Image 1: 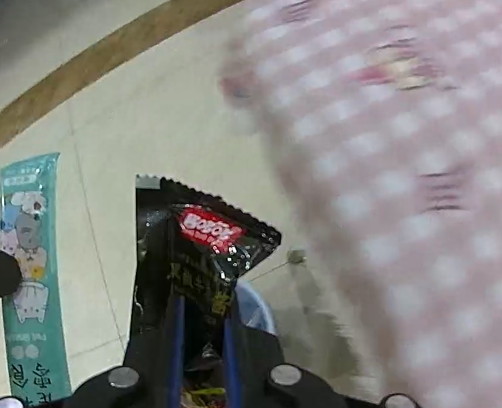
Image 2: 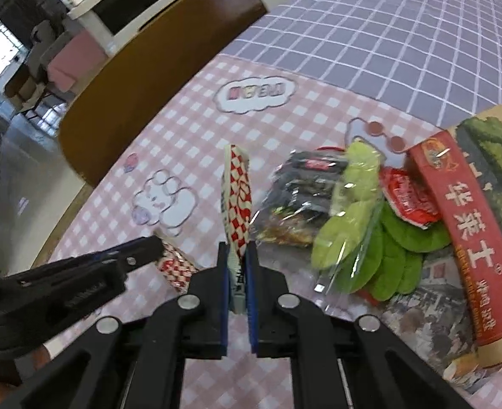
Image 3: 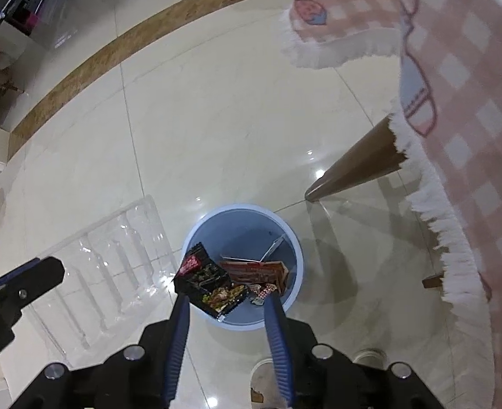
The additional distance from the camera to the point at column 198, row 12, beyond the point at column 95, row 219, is 14.9 cm.
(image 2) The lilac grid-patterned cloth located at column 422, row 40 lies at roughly 23.7 cm from the camera.
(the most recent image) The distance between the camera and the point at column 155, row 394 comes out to 5.8 cm.
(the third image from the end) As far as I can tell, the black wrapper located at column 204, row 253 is 11.3 cm from the camera.
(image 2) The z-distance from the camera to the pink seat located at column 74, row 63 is 182.2 cm.
